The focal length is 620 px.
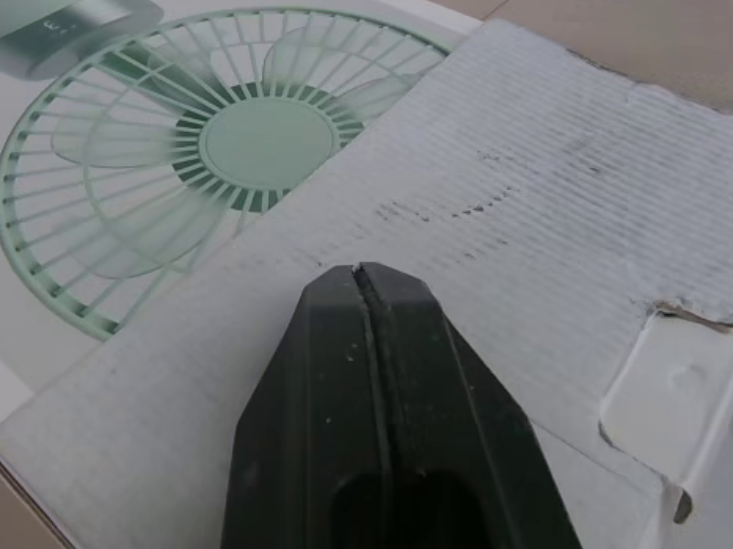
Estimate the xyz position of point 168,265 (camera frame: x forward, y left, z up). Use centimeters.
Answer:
(10.5, 3.4, 0.2)

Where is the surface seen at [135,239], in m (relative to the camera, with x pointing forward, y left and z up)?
(0.108, 0.042, 0.006)

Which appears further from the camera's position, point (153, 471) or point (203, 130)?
point (203, 130)

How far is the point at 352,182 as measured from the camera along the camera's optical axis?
0.121m

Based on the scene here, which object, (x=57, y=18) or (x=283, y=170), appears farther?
(x=57, y=18)

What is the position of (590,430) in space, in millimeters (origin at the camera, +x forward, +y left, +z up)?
(91, -32, -22)

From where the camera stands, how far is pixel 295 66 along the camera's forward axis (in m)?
0.147

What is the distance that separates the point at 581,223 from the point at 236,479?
3.21 inches

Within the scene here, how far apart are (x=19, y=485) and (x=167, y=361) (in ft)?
0.084

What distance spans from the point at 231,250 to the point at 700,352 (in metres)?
0.079

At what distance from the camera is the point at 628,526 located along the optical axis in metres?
0.083

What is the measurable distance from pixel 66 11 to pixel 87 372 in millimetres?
118

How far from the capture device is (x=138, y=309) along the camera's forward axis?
9.9 centimetres

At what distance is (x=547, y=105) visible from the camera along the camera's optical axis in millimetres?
141

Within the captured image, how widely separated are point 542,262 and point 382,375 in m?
0.053

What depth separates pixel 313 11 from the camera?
16.6 centimetres

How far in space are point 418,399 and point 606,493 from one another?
3.7 centimetres

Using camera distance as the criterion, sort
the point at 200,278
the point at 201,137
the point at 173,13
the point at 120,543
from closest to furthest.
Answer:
1. the point at 120,543
2. the point at 200,278
3. the point at 201,137
4. the point at 173,13

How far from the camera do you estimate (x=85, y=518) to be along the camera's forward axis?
3.09 inches

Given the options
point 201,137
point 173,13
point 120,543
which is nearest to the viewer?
point 120,543

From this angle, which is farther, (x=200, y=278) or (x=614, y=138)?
(x=614, y=138)

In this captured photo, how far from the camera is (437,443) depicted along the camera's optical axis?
2.43 inches

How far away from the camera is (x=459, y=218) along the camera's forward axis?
0.118 m
